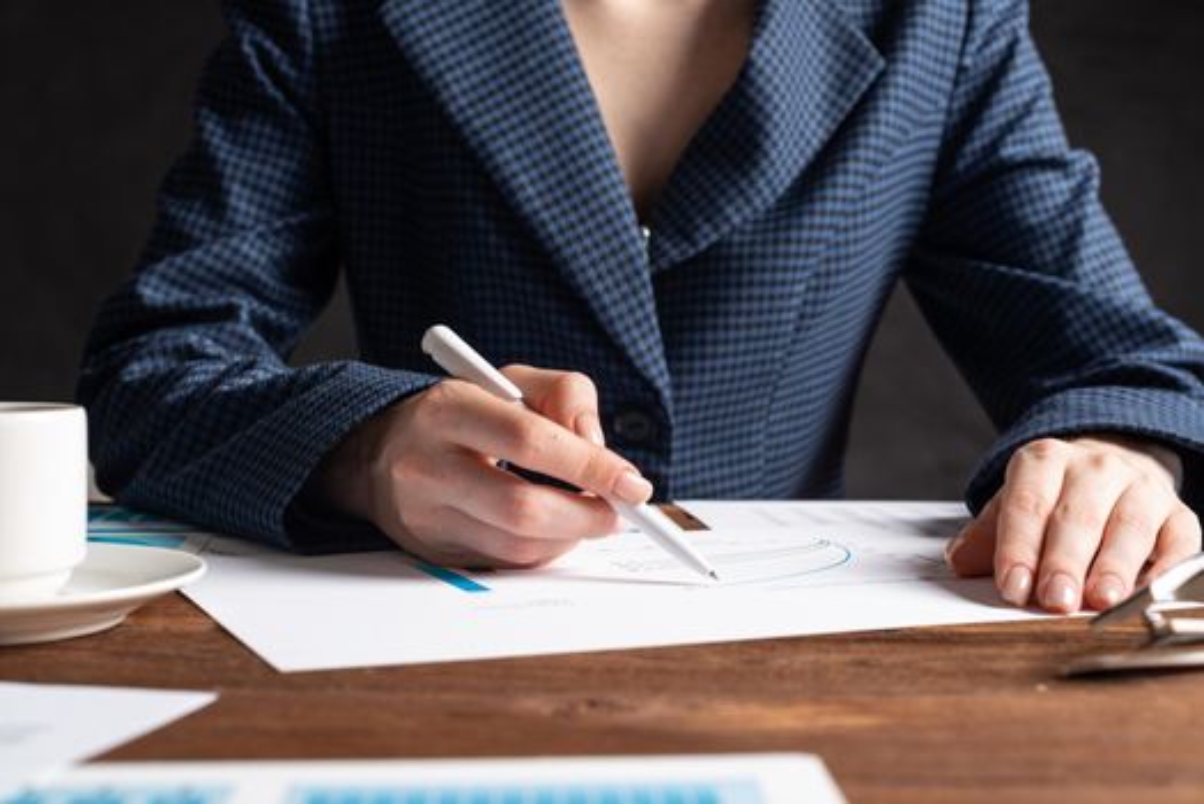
the white pen near (508, 391) z-depth (mm) = 849
distance camera to the surface at (430, 217) (mm) = 1159
range to the surface at (1021, 540) (mm) = 840
the surface at (982, 65) → the white pen near (508, 391) length (mm) = 459
the surface at (982, 65) depth value (mm) = 1208
